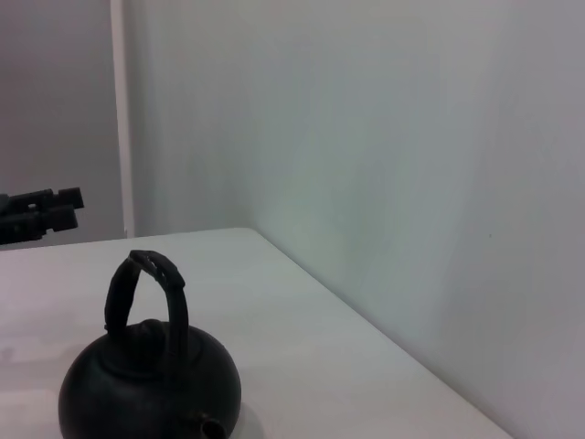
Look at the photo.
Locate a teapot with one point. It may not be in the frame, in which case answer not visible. (150, 388)
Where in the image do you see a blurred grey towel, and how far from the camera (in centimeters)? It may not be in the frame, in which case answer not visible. not visible
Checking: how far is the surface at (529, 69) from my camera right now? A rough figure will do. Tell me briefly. It's about 39 centimeters away.
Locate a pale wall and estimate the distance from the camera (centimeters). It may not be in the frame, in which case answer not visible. (366, 137), 56 centimeters
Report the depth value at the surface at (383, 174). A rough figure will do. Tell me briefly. Roughly 54 centimeters.
